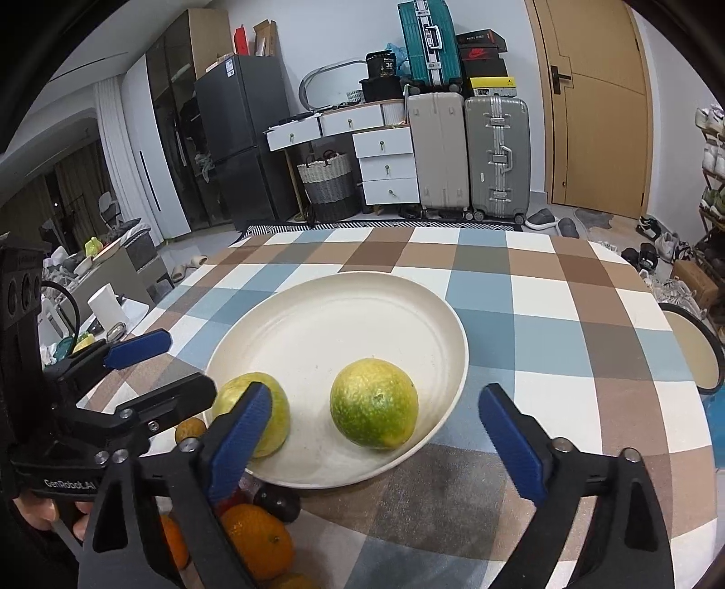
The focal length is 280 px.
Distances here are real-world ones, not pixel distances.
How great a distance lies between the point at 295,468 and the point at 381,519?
0.214ft

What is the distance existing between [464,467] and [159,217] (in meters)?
4.124

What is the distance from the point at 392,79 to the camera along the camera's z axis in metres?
1.287

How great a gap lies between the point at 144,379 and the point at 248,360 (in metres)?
0.180

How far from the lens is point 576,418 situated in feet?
0.500

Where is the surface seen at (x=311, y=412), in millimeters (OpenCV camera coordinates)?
(-50, 76, 201)

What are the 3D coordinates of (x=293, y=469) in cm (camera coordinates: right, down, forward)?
(-5.4, 10.2, 15.7)

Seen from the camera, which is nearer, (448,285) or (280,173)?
(448,285)

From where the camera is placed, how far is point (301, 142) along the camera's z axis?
165.4cm

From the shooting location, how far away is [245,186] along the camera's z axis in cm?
201.0

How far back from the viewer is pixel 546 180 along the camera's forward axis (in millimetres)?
1758

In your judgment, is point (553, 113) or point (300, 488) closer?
point (300, 488)

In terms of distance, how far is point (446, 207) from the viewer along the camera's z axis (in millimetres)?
1723

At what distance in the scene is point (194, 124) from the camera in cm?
181.6

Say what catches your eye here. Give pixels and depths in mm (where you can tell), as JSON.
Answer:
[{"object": "white plate", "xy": [317, 313], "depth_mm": 289}, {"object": "round tan seat", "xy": [696, 349]}, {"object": "dark fruit", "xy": [279, 503], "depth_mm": 128}]

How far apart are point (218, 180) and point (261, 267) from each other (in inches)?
91.56

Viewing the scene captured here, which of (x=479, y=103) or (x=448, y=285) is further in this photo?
(x=479, y=103)

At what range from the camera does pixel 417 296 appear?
25.7cm
